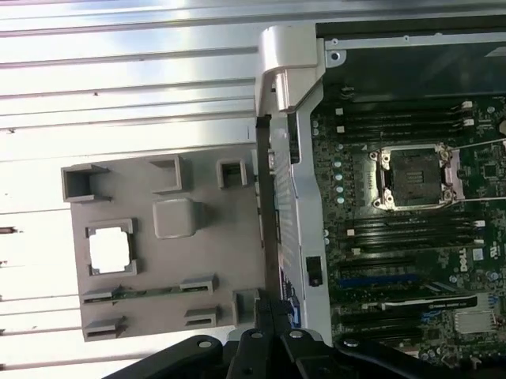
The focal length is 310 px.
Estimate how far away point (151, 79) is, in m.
0.38
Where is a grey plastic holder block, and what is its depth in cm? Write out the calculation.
Pixel: (76, 177)
Edge pixels: (84, 164), (87, 202)
Span in the image = √((87 - 84)² + (202 - 164)²) = 38 px
Physical span ≈ 4.1 cm
Depth = focal length · physical span / span in the image = 310 · 4.1 / 38 = 33.4 cm
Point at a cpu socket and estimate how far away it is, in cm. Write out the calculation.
Pixel: (417, 179)
Edge pixels: (375, 180), (456, 174)
Span in the image = √((456 - 375)² + (180 - 174)²) = 81 px
Physical span ≈ 9.1 cm
Depth = focal length · physical span / span in the image = 310 · 9.1 / 81 = 34.8 cm
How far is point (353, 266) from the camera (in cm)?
35.6
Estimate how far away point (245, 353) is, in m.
0.10
